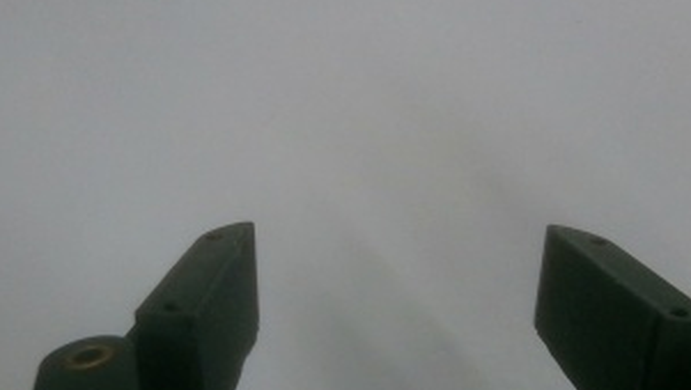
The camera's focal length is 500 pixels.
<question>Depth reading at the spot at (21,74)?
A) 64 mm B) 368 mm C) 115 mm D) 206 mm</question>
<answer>D)</answer>
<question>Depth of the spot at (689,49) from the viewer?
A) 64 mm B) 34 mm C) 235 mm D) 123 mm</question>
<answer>C)</answer>
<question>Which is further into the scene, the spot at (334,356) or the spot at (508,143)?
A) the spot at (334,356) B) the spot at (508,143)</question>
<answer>B)</answer>
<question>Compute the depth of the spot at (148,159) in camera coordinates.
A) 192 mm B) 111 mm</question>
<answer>A)</answer>
